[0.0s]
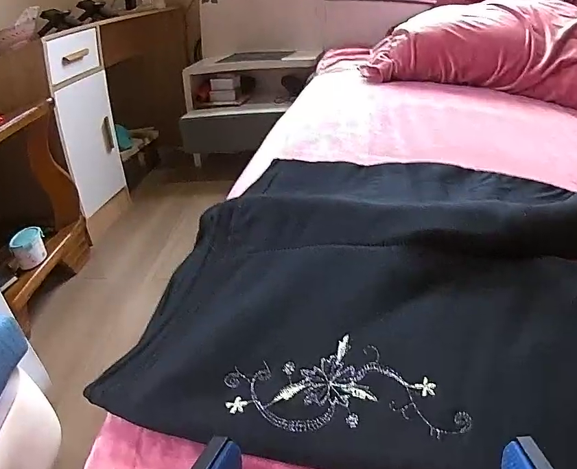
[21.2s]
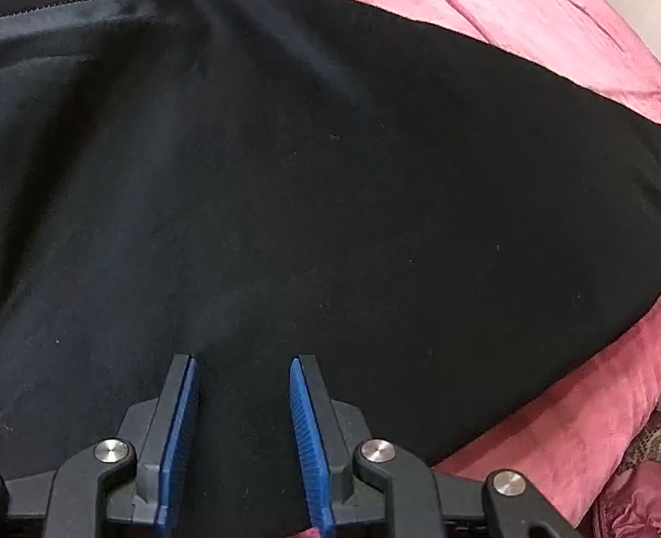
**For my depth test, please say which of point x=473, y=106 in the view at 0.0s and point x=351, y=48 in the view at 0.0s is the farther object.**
Point x=351, y=48 in the view at 0.0s

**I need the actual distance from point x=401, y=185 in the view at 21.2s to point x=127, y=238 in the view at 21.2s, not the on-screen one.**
0.097 m

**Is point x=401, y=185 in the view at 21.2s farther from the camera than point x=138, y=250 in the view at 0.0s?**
No

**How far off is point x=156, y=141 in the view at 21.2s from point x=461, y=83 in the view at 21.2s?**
0.152 m

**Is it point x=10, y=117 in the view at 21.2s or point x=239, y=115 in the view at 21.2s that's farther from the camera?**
Point x=239, y=115 in the view at 21.2s

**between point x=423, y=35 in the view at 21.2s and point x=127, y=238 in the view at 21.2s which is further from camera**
Point x=423, y=35 in the view at 21.2s

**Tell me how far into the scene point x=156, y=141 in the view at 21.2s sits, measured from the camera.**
0.131 m

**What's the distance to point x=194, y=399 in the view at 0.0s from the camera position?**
0.256 m

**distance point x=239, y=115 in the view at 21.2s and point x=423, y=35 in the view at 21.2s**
0.128 m

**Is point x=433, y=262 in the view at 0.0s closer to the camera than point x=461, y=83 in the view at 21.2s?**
No

